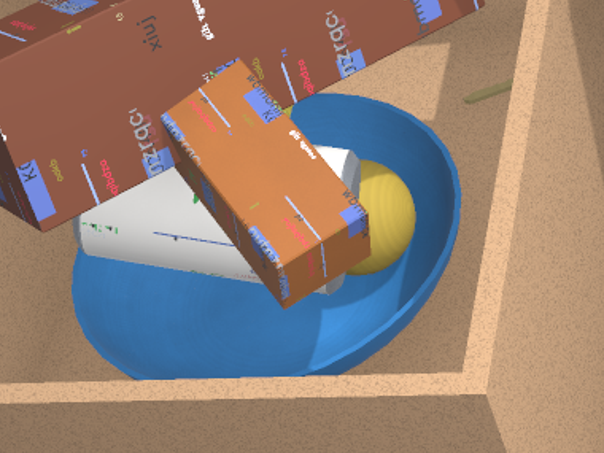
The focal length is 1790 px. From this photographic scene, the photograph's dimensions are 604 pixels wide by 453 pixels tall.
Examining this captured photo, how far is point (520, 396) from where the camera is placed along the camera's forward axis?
64.2cm

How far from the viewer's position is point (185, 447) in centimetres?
65.7

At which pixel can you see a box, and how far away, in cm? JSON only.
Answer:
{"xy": [201, 11], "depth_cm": 73.7}

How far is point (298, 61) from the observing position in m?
0.764

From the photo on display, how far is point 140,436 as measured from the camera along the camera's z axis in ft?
2.157

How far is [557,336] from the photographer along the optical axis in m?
0.704

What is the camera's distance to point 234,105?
0.739 meters

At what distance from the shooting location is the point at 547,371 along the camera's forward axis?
68.5 centimetres

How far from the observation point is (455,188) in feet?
2.772
